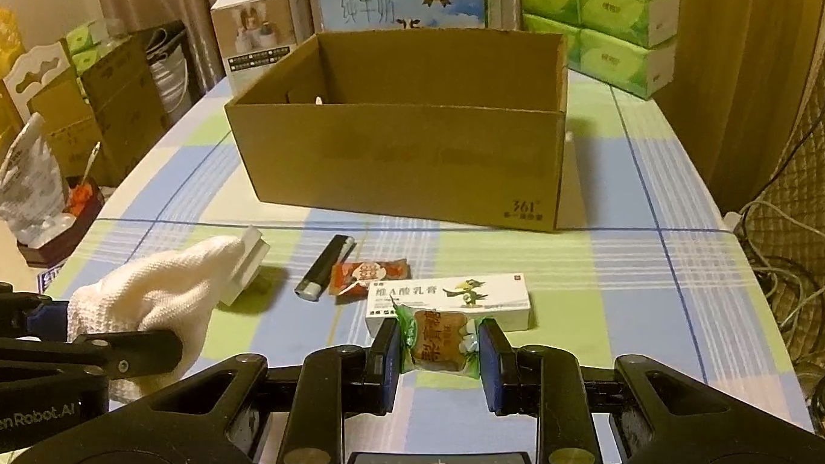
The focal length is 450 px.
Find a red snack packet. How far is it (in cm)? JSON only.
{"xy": [350, 282], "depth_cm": 38.6}
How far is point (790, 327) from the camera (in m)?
0.630
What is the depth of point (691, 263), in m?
0.384
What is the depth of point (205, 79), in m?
1.609
